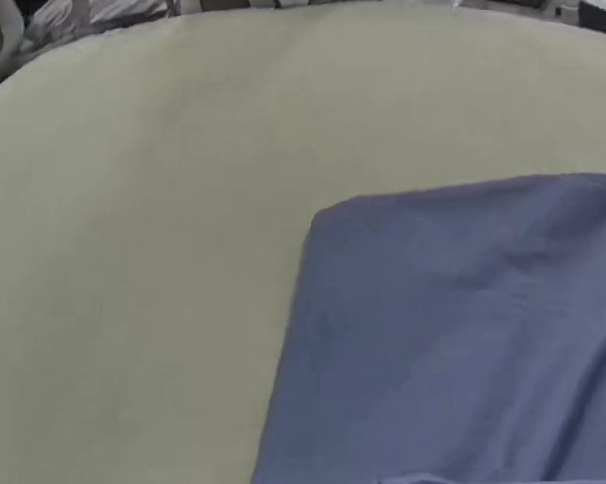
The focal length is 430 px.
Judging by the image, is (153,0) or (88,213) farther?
(153,0)

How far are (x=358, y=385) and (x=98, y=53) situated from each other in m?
0.824

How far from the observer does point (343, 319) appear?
201mm

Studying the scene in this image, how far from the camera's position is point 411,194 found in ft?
0.858

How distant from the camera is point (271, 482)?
5.87 inches

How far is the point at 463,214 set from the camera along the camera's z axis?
242 mm

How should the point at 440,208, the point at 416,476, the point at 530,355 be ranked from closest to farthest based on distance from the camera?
1. the point at 416,476
2. the point at 530,355
3. the point at 440,208

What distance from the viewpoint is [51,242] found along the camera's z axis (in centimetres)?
30.1

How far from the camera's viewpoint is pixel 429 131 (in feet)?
1.131

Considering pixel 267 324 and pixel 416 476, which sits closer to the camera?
pixel 416 476

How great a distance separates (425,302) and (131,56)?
0.677 meters

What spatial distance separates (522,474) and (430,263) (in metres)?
0.118

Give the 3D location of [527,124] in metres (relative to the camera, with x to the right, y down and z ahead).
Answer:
(0.197, -0.116, 0.351)

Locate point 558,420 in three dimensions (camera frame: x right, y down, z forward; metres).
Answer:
(0.103, 0.071, 0.142)

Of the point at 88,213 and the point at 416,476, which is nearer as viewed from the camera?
the point at 416,476

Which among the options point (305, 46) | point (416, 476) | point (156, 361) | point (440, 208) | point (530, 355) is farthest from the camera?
point (305, 46)

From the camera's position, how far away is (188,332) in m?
0.218

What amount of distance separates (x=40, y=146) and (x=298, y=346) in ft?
1.423

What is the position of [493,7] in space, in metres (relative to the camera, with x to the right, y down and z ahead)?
(1.260, -1.783, 2.687)

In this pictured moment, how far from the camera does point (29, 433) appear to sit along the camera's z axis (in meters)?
0.183

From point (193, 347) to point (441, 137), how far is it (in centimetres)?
25.2

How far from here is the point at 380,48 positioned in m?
0.524

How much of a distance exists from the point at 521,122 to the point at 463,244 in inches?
8.04
